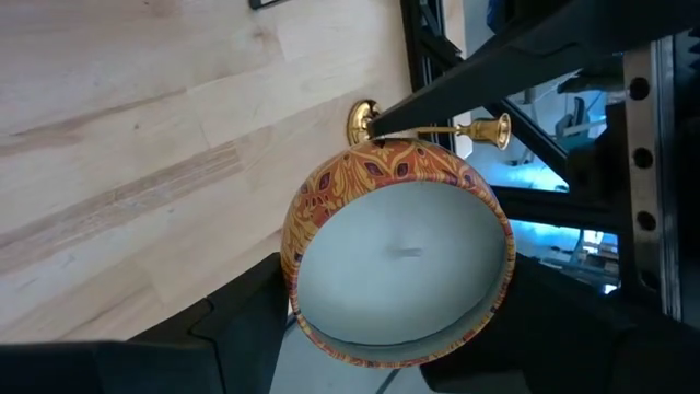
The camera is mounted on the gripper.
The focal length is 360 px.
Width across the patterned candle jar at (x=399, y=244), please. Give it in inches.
2.2 in
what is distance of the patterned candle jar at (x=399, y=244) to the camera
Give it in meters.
0.091 m
